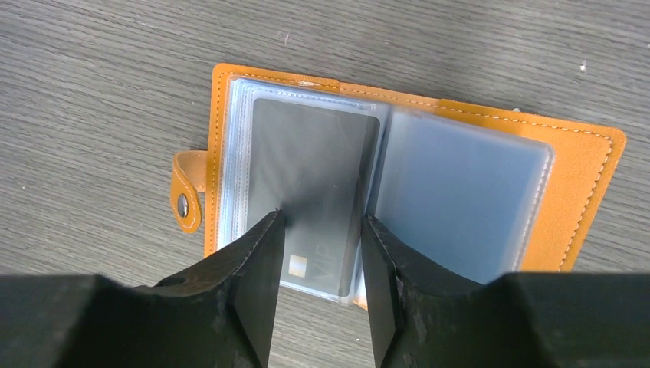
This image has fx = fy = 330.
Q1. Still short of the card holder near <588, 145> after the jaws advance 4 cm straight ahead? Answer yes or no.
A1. no

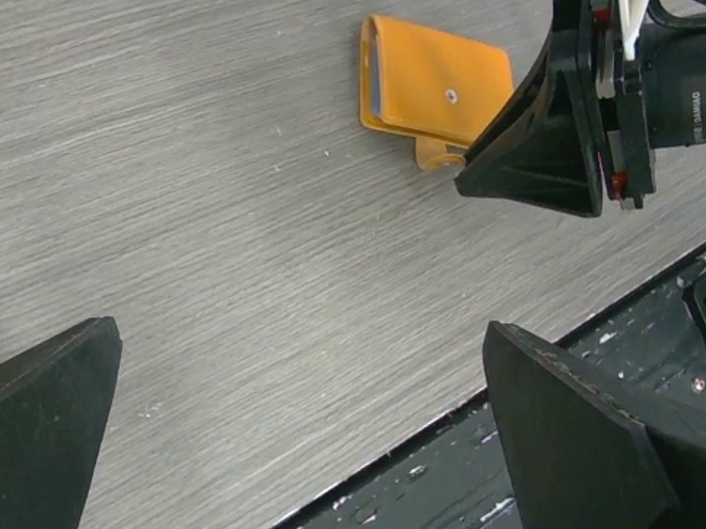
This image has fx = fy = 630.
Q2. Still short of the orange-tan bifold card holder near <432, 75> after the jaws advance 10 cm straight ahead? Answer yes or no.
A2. yes

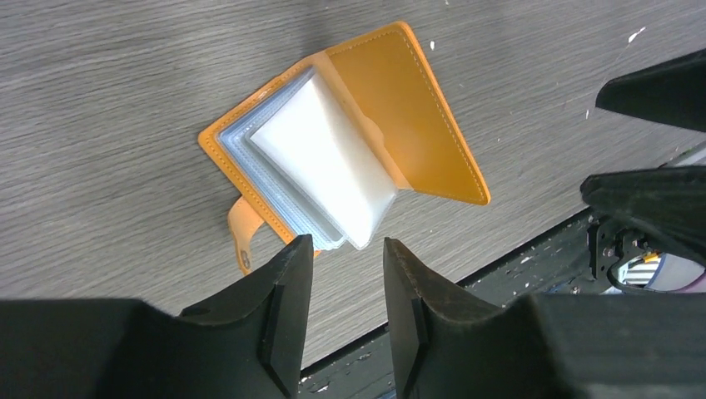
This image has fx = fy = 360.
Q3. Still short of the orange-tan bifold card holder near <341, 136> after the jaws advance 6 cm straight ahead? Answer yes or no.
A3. yes

